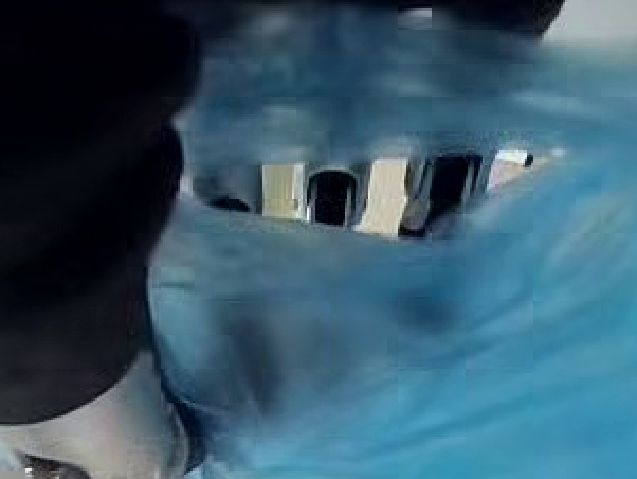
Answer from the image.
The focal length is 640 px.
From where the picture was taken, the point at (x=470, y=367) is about 14.0 cm away.
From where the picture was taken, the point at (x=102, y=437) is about 9.5 cm away.
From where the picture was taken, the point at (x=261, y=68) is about 12.4 cm away.
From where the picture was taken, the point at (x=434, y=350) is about 14.2 cm away.
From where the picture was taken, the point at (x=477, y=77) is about 13.9 cm away.
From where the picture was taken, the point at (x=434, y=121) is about 14.0 cm away.
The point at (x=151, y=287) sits 14.4 cm from the camera.
